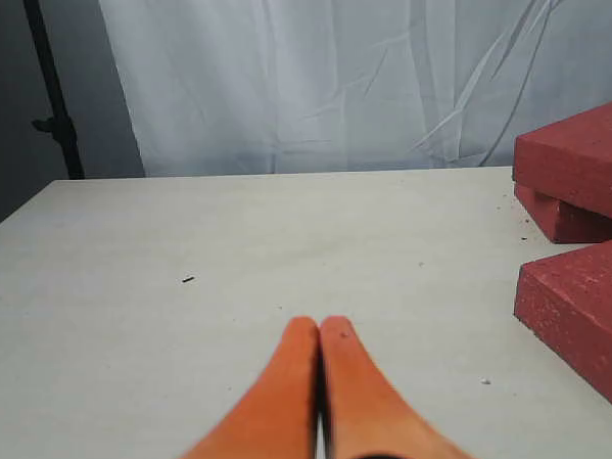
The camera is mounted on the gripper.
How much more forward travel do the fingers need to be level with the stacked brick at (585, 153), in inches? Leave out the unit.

13.5

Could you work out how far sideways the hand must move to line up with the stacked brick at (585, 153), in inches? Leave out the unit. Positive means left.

-9.5

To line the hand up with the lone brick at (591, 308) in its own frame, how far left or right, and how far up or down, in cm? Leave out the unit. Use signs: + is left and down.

[-18.7, 10.4]

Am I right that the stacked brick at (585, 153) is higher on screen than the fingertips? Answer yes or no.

yes

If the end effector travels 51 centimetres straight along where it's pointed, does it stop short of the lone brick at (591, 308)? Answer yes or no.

no

